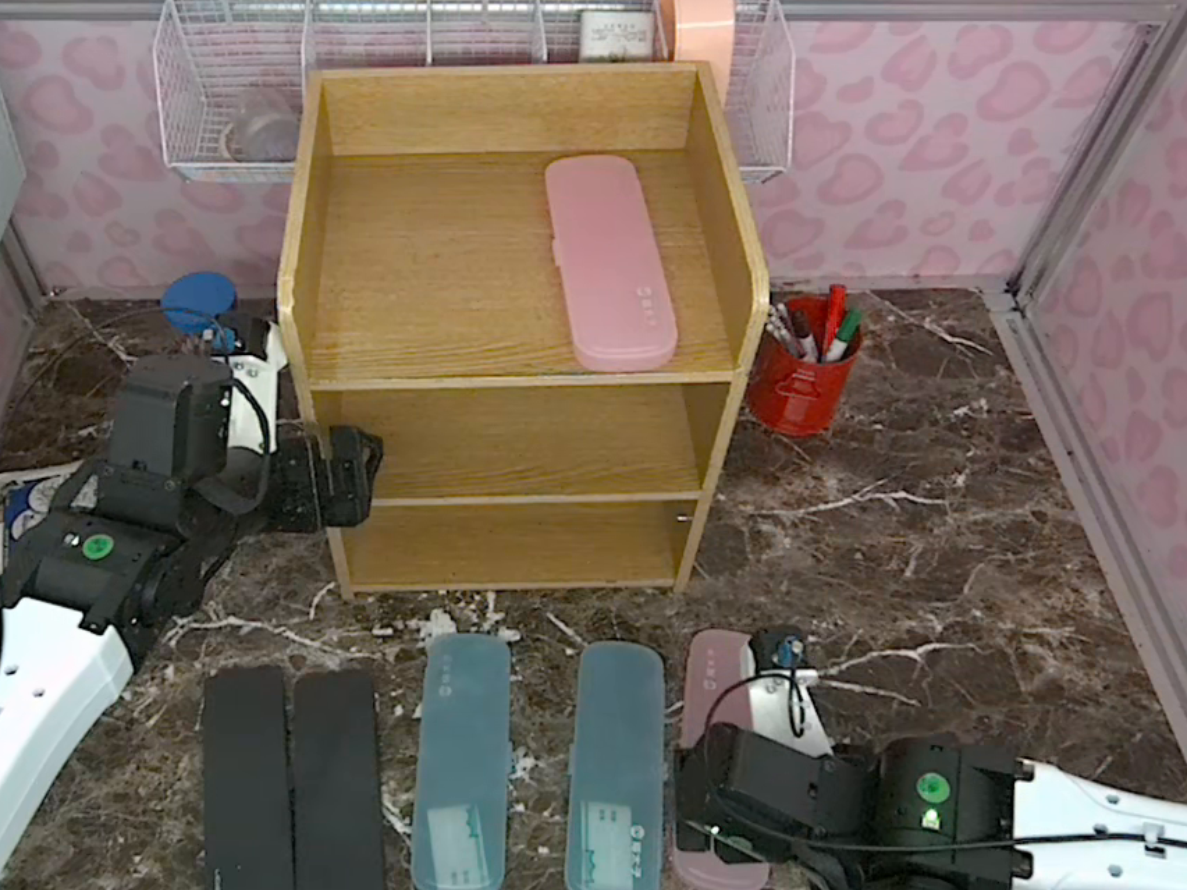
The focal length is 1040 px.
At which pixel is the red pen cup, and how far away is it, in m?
(796, 383), 1.058 m
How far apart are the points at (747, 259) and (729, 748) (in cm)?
31.0
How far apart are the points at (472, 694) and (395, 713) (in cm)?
6.9
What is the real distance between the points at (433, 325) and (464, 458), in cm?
15.8
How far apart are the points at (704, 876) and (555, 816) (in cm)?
12.4
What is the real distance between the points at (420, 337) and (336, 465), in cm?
12.2
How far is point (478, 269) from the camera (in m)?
0.801
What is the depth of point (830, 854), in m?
0.555
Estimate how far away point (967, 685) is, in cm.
92.1
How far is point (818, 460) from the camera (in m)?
1.085
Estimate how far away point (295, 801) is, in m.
0.842
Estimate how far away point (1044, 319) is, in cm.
126.3
